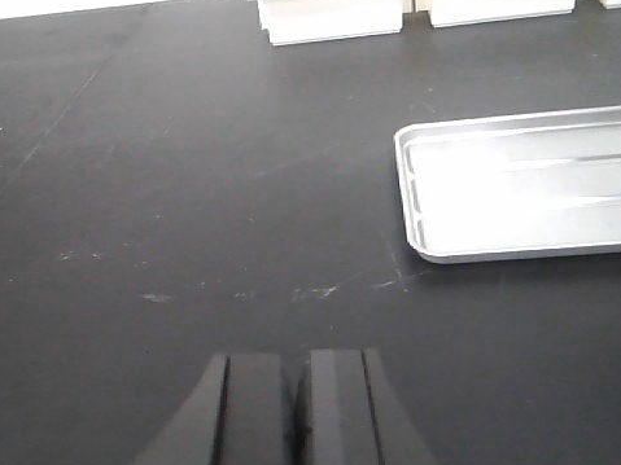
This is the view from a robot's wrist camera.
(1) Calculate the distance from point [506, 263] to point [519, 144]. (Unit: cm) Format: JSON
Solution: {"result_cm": 11.5}
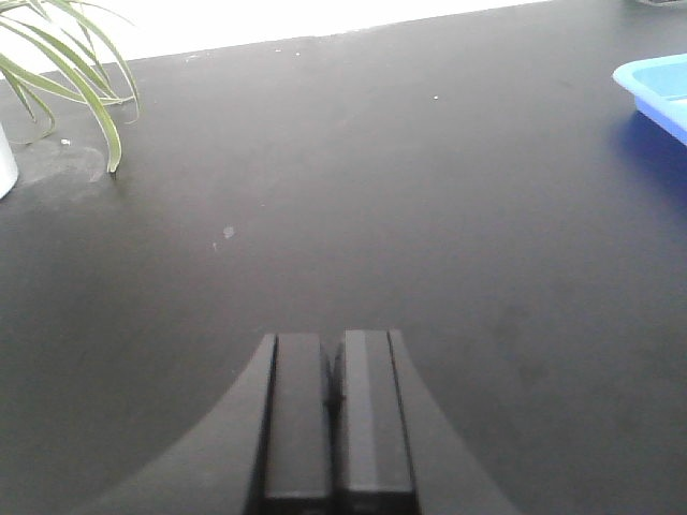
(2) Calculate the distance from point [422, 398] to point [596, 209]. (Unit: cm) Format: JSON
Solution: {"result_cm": 32.0}
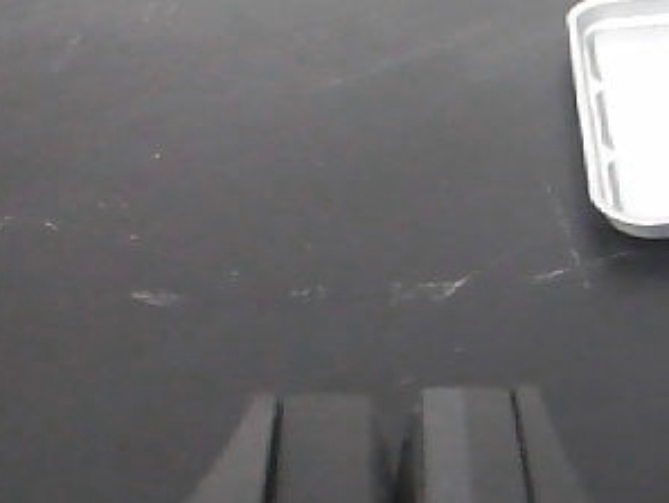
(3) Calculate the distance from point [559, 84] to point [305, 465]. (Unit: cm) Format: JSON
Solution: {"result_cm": 32.3}
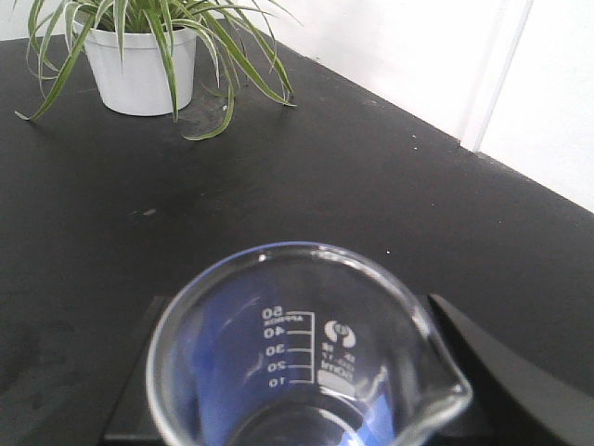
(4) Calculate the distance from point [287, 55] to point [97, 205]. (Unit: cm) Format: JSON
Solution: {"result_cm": 59.9}
